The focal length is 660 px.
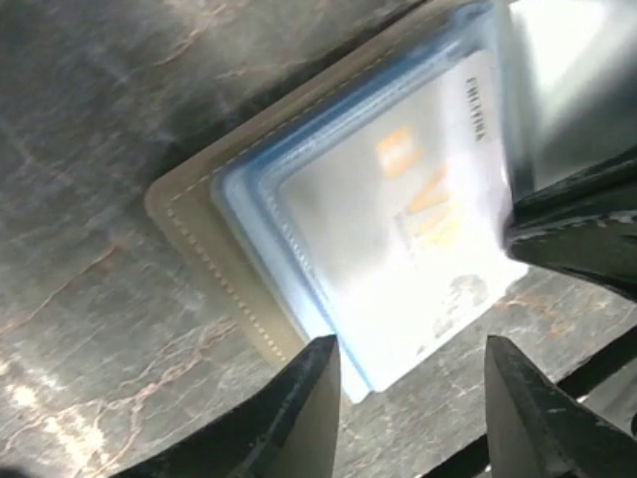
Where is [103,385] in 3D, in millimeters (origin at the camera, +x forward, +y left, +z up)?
(154, 47, -33)

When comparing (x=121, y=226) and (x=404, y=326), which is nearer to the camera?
(x=121, y=226)

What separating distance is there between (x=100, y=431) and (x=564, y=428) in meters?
0.114

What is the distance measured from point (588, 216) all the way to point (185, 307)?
0.098 m

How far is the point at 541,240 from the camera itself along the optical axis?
16.9 centimetres

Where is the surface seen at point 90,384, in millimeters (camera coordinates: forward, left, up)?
(152, 49, -32)

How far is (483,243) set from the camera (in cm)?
17.6

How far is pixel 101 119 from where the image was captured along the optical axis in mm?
121

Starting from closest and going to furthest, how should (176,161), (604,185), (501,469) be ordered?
(501,469) → (176,161) → (604,185)

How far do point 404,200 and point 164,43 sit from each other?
0.061 meters

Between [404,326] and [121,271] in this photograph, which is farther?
[404,326]

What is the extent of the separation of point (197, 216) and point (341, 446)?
0.378 ft

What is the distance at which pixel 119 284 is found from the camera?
14.1cm

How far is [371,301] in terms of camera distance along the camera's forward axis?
0.550 ft

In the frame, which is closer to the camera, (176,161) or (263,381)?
(176,161)

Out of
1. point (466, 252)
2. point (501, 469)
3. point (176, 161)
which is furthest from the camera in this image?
point (466, 252)

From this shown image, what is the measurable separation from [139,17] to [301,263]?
0.198 ft

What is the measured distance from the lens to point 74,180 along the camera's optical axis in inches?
4.89

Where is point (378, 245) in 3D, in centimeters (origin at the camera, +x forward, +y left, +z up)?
(15.7, -1.4, -0.2)

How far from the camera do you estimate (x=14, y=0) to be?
105 millimetres

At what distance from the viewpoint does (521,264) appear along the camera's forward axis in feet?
0.633

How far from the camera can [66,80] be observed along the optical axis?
0.114 m

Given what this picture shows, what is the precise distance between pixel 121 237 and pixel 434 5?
79 millimetres
